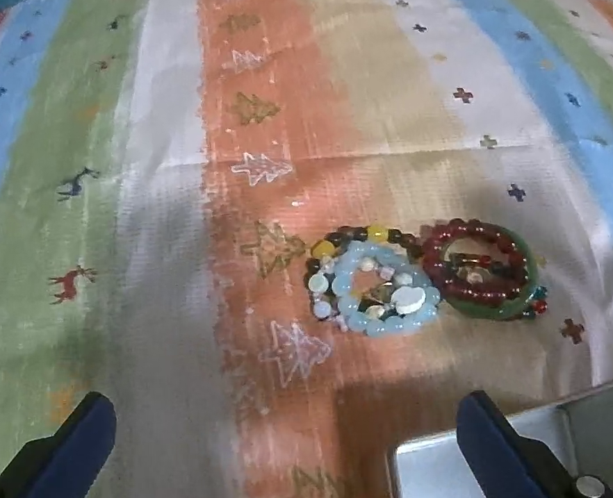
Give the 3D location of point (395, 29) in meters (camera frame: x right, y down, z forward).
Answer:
(0.095, -0.232, 0.403)

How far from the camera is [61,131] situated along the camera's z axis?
0.317 metres

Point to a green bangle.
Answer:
(502, 308)

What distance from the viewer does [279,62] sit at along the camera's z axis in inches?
14.27

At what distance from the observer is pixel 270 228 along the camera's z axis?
0.272m

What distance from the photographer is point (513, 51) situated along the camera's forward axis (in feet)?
1.328

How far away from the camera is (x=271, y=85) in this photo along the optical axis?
346 millimetres

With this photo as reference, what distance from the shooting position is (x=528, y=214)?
0.292 meters

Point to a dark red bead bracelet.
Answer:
[477,267]

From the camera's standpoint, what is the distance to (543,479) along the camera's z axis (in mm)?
67

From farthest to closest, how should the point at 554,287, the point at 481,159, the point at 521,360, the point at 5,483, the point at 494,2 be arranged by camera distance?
the point at 494,2 > the point at 481,159 > the point at 554,287 > the point at 521,360 > the point at 5,483

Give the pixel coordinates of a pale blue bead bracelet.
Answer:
(383, 301)

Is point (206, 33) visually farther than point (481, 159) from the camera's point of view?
Yes

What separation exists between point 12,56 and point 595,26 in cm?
81.6

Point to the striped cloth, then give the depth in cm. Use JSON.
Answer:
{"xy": [71, 211], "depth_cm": 27.5}

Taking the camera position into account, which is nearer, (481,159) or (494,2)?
(481,159)

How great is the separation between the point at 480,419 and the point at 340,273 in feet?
0.530

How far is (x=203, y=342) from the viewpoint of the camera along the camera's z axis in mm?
231

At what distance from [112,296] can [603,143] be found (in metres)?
0.451

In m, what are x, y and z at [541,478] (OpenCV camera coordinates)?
(0.048, 0.045, 0.067)

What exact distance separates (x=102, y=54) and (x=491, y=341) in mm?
431
